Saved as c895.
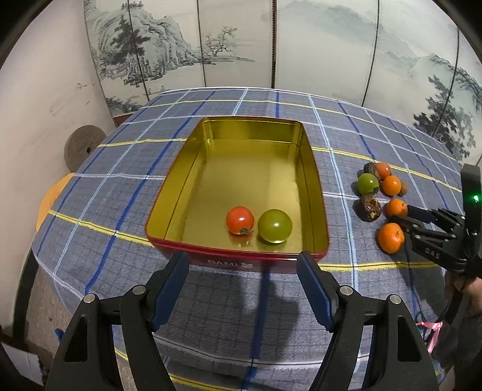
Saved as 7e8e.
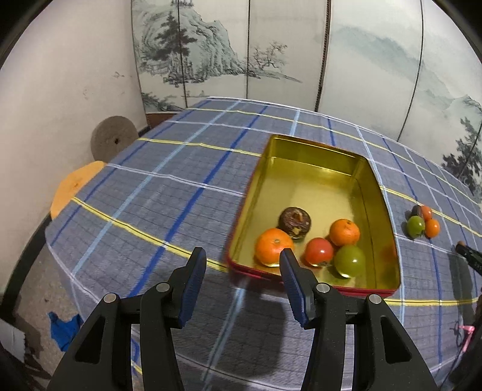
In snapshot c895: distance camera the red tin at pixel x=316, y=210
19.7cm.
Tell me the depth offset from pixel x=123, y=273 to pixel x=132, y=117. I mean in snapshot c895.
27.9cm.
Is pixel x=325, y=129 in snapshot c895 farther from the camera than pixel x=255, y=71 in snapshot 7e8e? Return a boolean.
False
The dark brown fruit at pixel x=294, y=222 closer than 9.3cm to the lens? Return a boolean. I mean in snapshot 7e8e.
False
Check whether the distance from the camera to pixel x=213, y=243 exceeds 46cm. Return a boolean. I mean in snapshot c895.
False
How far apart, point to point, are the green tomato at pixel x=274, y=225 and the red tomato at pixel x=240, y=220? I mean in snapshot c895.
3.7cm.
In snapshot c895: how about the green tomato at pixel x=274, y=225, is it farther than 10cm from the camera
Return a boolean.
True
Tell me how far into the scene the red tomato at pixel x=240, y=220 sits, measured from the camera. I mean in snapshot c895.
19.5cm.
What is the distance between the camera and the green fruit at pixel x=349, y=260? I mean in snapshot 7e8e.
16.0cm.
